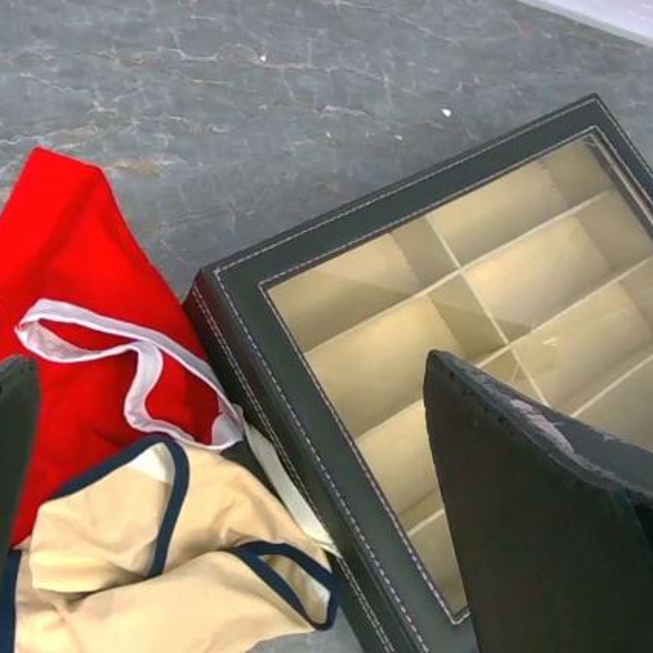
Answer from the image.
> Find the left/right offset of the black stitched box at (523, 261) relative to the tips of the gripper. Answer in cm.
22.0cm to the right
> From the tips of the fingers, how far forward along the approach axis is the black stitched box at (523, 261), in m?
0.251m
